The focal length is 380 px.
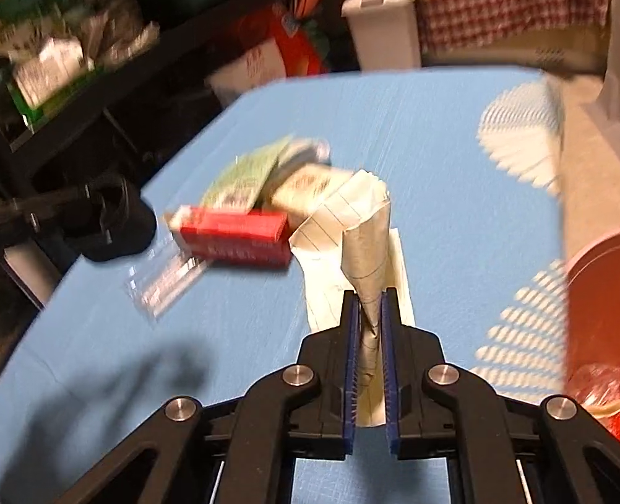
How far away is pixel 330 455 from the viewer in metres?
0.072

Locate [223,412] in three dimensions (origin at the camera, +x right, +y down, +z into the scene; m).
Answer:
(-0.020, 0.036, 0.080)

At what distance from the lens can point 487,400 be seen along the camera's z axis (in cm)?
6.9

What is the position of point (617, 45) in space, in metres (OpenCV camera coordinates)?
(0.782, -0.523, 0.629)

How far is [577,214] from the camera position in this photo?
0.607 metres

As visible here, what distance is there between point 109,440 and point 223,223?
195 mm

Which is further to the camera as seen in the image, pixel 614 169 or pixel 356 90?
pixel 614 169

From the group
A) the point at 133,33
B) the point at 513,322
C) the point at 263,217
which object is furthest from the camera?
the point at 133,33

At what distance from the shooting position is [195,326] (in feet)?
0.921

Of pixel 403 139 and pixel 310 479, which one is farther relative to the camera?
pixel 403 139

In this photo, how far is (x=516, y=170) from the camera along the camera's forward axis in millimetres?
288

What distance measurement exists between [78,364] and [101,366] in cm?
3.2

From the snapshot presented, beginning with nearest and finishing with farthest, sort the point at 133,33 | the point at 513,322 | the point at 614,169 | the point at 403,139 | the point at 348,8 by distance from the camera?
the point at 513,322
the point at 403,139
the point at 133,33
the point at 614,169
the point at 348,8

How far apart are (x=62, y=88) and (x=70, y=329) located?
0.290m

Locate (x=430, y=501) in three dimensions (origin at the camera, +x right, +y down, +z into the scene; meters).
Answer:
(0.053, 0.126, 0.153)

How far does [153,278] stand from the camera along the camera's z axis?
13.16 inches

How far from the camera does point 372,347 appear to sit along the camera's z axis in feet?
0.394

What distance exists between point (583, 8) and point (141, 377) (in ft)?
4.363

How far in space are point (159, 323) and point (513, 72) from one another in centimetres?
51.7

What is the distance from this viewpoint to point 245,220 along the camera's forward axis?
0.960 feet

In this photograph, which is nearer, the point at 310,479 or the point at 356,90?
the point at 310,479

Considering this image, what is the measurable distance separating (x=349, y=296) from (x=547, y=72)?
1317 millimetres

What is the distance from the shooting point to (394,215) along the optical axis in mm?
300
